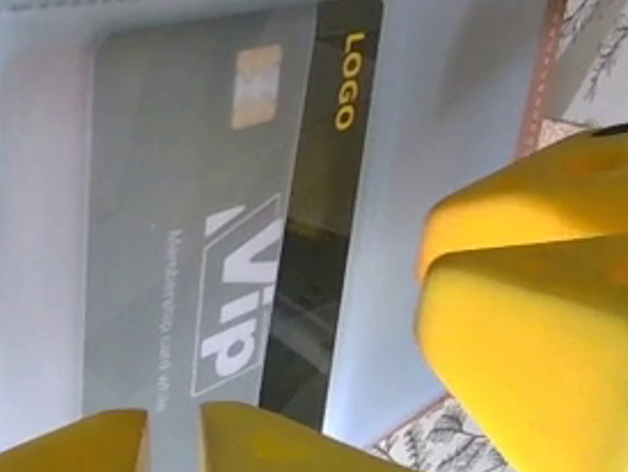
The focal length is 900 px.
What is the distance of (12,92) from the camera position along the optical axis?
93 mm

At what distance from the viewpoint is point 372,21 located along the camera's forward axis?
136 mm

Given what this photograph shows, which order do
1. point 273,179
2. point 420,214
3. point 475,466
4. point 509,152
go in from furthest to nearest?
point 475,466 > point 509,152 > point 420,214 > point 273,179

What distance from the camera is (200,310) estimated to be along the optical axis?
0.131m

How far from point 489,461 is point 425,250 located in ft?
0.451

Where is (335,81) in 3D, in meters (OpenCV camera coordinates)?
(0.003, -0.023, 0.134)

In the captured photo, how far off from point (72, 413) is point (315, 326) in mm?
49

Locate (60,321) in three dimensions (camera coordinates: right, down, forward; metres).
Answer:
(-0.032, 0.011, 0.112)

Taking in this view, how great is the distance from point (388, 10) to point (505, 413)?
0.061 m

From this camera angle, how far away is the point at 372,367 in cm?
17.7

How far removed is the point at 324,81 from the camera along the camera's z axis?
132 millimetres

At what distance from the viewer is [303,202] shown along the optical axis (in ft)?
0.457

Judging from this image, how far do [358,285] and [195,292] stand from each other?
0.041 meters

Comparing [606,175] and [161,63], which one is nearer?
[161,63]

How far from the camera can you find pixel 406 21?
145 mm

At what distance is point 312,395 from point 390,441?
6.2cm

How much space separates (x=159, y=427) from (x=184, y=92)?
52mm

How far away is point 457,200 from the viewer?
15.0 centimetres

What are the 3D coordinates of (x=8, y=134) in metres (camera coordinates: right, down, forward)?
(-0.034, -0.011, 0.095)

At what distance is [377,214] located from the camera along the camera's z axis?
158 mm

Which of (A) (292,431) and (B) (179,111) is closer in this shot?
(A) (292,431)

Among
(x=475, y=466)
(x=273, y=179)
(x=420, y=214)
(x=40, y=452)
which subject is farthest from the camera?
(x=475, y=466)

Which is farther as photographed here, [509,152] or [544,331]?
[509,152]
